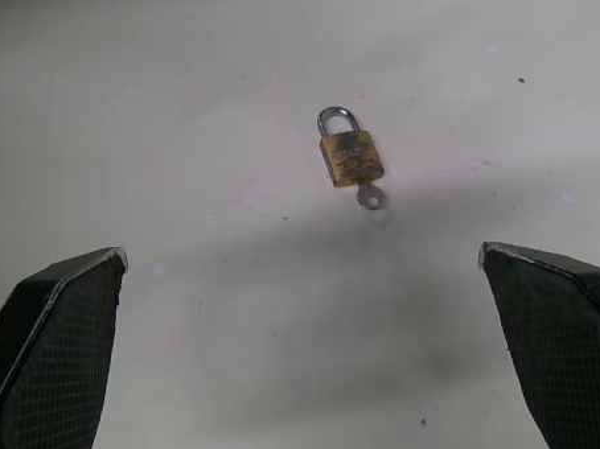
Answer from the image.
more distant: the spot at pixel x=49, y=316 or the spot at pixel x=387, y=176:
spot at pixel x=387, y=176
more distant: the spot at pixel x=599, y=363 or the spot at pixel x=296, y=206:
spot at pixel x=296, y=206
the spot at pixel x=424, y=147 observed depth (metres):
0.24
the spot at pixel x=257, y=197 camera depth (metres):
0.22
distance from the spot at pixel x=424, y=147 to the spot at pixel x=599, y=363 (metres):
0.18
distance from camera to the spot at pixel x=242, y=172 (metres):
0.23
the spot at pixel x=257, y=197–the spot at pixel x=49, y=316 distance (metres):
0.16
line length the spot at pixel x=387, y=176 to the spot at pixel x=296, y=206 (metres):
0.04
